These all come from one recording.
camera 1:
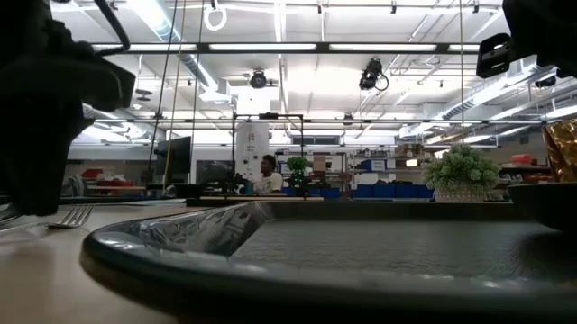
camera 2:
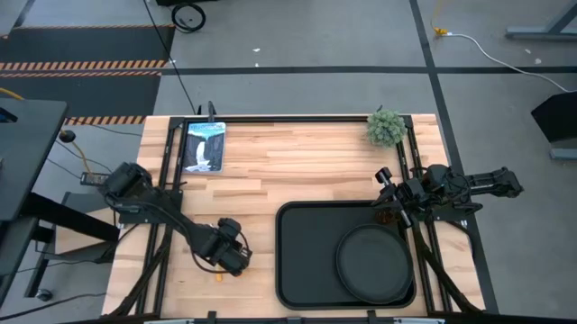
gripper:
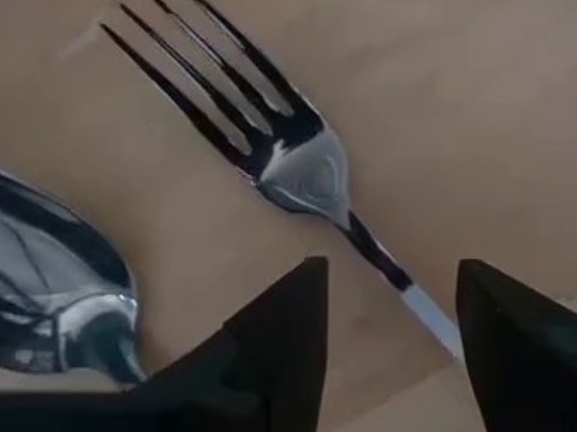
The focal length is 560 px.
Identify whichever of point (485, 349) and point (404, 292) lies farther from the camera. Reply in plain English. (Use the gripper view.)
Point (404, 292), I'd say.
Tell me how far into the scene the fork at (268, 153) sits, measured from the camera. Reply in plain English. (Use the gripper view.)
Maybe 12.1 centimeters.
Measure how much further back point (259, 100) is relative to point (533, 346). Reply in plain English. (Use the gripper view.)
Looks like 5.0 centimeters.
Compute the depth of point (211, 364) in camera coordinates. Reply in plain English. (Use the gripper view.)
About 6.6 centimeters.
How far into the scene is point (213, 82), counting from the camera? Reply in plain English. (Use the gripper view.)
The camera is 12.1 centimeters from point (213, 82).
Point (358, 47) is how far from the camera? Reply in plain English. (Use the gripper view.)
Around 11.6 centimeters.
